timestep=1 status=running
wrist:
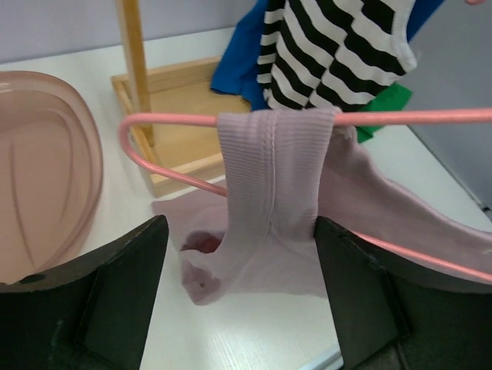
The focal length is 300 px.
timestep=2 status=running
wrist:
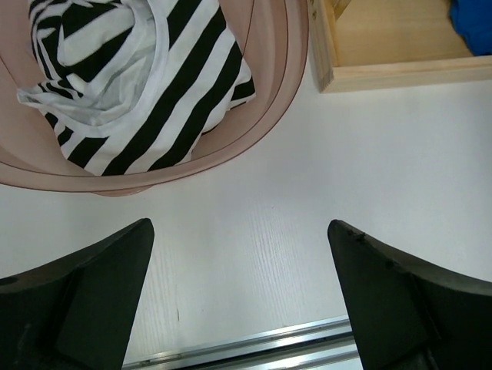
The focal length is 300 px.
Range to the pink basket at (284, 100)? I'd estimate 12.6 in.
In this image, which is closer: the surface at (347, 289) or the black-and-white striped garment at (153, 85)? The surface at (347, 289) is nearer.
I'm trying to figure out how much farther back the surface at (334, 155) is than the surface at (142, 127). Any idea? 4.9 in more distance.
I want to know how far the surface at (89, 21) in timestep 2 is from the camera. Around 10.2 in.
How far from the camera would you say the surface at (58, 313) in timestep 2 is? 2.9 in from the camera.
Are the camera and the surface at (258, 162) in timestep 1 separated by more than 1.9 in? yes
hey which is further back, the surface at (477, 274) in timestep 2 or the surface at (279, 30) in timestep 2 It's the surface at (477, 274) in timestep 2.
